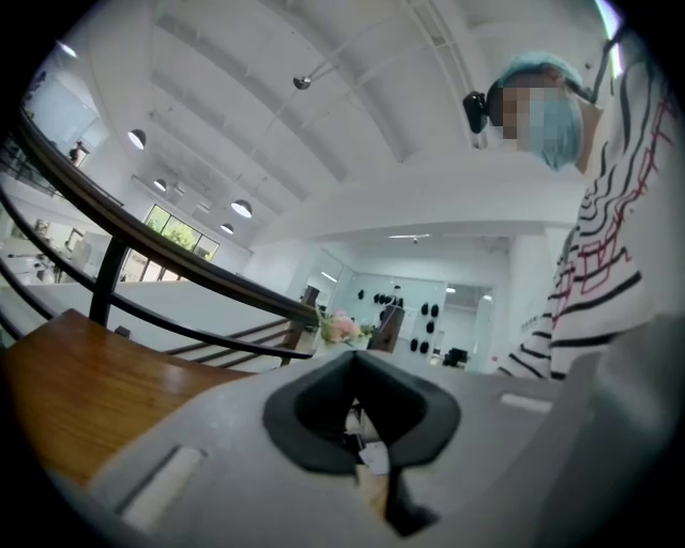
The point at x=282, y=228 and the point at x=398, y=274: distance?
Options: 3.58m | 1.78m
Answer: 3.58m
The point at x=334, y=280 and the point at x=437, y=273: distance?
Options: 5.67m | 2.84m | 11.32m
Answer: 2.84m
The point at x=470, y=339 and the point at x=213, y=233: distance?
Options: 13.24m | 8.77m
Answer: 8.77m
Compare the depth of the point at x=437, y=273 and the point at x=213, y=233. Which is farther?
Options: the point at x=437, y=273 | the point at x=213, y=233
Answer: the point at x=213, y=233
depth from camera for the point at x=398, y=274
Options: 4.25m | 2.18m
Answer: 4.25m
